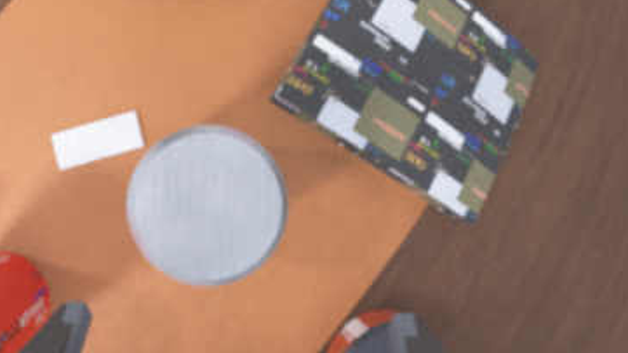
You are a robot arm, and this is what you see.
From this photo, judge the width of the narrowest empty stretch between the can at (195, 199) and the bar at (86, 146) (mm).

14 millimetres

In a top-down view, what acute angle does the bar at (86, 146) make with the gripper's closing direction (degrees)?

16°

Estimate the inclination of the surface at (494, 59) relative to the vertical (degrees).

90°

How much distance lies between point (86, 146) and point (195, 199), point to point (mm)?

132 millimetres

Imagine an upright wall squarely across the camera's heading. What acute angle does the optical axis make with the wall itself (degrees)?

17°

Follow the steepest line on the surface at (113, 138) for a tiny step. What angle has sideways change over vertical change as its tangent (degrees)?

90°

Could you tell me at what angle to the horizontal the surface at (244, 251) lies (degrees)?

0°

